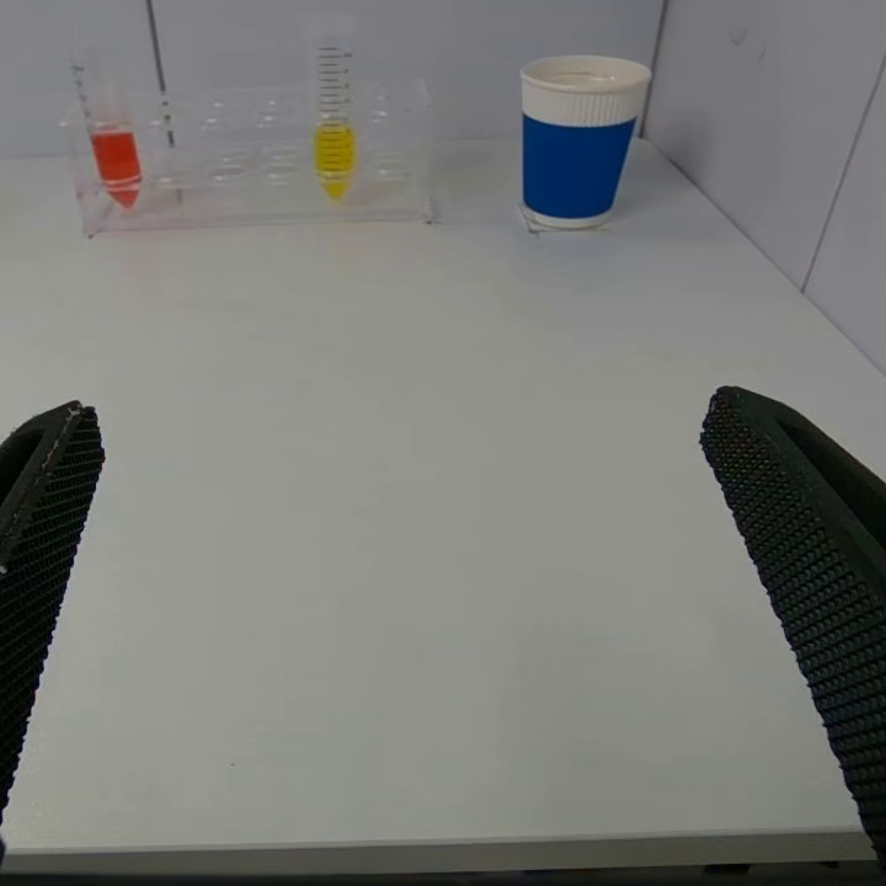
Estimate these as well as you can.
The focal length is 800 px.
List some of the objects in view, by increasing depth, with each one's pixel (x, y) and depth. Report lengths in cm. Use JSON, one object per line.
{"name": "blue paper cup", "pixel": [581, 113], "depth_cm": 46.6}
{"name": "tube with yellow liquid", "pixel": [335, 148], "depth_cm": 51.7}
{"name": "tube with red liquid", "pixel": [115, 147], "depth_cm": 52.3}
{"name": "clear test tube rack", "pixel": [239, 156], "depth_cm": 54.8}

